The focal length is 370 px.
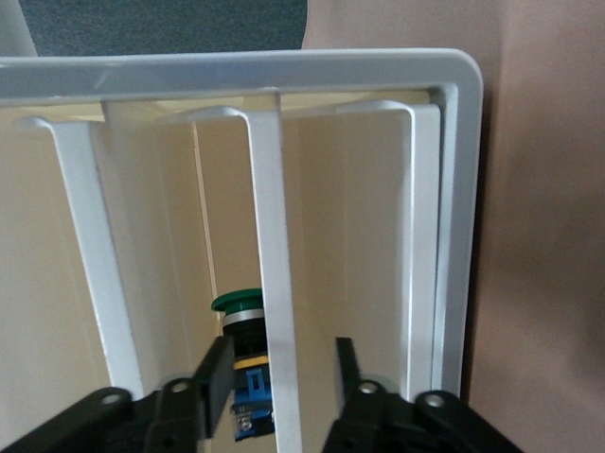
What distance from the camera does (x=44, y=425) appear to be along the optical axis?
0.316ft

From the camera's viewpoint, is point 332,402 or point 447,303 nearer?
point 447,303

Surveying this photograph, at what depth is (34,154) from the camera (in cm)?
21.2

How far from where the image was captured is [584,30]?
109 mm

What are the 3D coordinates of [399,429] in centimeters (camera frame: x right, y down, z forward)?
(2.8, 5.9, 10.4)

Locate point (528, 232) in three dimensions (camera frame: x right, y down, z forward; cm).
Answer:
(8.5, 0.2, 13.6)

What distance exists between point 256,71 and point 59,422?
12.0 centimetres

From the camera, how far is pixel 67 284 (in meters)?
0.236

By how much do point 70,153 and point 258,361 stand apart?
132 millimetres

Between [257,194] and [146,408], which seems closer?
[146,408]

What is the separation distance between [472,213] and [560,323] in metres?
0.055

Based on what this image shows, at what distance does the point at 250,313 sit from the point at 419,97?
0.468 feet

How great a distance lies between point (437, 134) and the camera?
0.153m

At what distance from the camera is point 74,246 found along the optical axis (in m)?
0.244

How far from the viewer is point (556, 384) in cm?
12.8

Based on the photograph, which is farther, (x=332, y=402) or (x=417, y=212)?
(x=332, y=402)

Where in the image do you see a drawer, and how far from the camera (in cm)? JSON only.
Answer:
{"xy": [275, 313], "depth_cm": 15.6}

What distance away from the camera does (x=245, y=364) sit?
195 millimetres
